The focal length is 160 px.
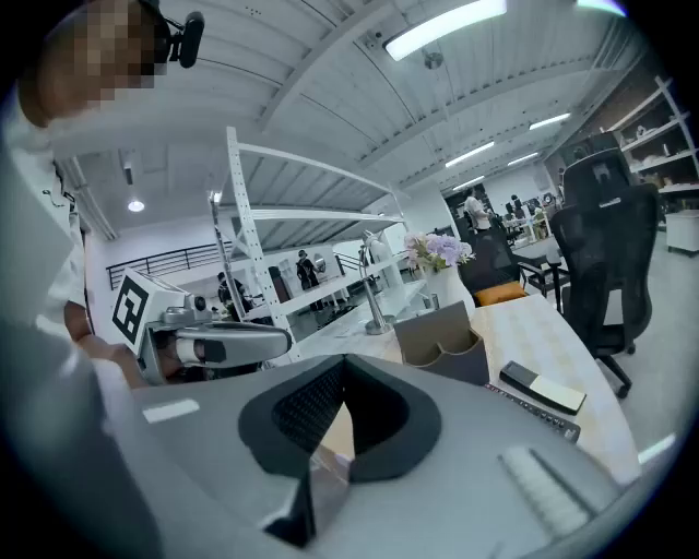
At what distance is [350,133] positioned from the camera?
197.2 centimetres

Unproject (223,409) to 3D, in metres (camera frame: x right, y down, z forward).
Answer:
(-0.043, 0.047, 0.039)

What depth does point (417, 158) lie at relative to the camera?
3134mm

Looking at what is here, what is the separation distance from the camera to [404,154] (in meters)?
2.86

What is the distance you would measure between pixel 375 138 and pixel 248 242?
2.77 metres

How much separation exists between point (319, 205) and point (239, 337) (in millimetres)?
1858

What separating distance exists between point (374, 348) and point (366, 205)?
2135 mm

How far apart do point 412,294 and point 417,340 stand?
1.44 m

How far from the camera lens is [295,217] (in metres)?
0.81

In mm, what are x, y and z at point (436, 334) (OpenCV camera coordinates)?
(187, 126, 313)

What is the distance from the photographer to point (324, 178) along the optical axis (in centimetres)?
127.2

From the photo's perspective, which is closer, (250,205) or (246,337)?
(246,337)

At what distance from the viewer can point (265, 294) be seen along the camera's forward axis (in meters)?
0.59

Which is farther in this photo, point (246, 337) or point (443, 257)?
point (443, 257)

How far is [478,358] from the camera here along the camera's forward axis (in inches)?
9.62

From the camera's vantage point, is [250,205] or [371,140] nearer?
[250,205]

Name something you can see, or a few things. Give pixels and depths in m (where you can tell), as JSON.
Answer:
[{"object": "shorter black-and-cream remote", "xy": [541, 385]}, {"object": "brown two-pocket holder", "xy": [443, 343], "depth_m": 0.308}, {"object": "long black remote control", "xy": [536, 411]}]

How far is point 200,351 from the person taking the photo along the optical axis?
110 mm
